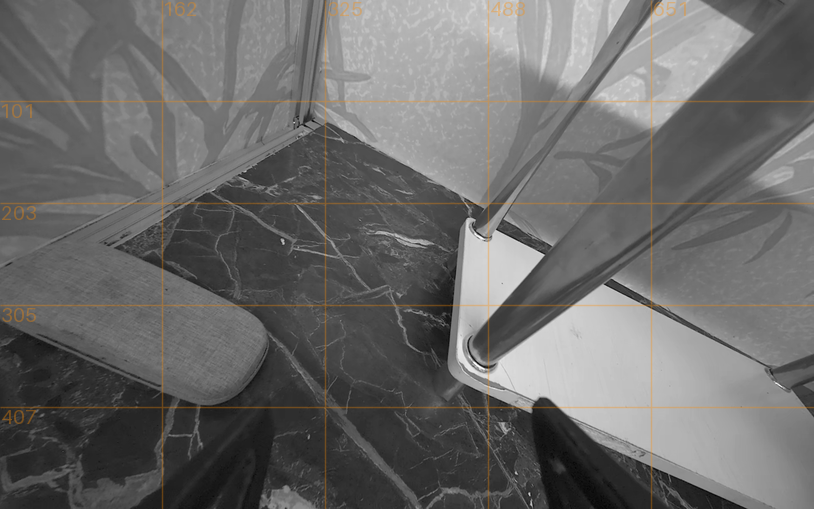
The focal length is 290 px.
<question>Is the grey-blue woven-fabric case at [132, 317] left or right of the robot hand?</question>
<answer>Left</answer>
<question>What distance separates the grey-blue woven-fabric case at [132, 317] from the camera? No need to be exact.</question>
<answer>~179 millimeters</answer>
